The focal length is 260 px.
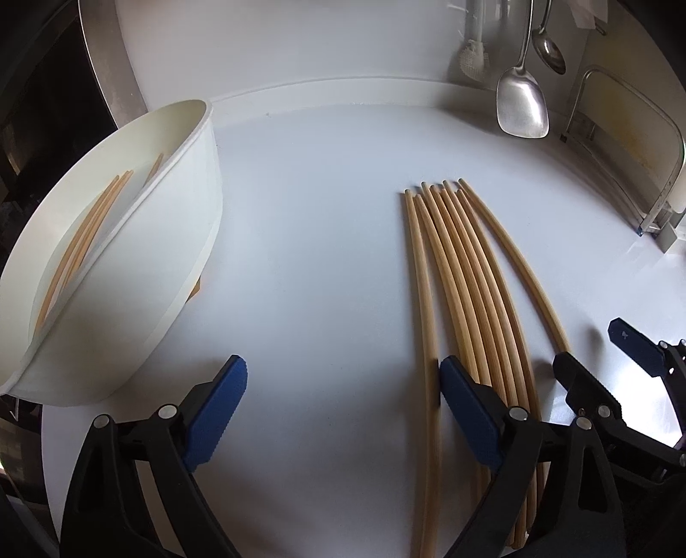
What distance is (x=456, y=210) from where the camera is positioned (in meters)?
0.17

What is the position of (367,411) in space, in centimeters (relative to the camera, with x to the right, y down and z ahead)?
(1.1, 5.6, 10.9)

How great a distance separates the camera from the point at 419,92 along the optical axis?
0.893ft

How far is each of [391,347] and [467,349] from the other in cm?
3.8

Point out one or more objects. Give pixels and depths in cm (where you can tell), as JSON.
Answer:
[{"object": "brush", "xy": [472, 60]}, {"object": "white tub", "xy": [129, 258], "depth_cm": 7.8}, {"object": "ladle", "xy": [551, 52]}, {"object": "steel spatula", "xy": [521, 103], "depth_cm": 20.1}, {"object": "white counter", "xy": [326, 241], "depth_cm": 16.2}]

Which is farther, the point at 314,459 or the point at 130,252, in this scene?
the point at 314,459

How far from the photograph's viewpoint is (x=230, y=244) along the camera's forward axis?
167 millimetres

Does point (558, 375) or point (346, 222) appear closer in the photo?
point (558, 375)

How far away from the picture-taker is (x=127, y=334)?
0.298ft

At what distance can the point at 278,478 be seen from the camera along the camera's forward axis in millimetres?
93

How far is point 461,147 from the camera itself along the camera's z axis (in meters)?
0.22

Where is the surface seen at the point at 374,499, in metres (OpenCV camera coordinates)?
(0.013, 0.092, 0.086)

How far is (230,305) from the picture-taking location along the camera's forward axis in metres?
0.14

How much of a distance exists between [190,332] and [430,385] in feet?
0.44

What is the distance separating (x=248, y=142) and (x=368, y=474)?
1.021ft

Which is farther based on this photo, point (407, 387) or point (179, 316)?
point (179, 316)

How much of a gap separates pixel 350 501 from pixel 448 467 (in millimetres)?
46

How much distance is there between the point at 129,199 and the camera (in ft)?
0.56
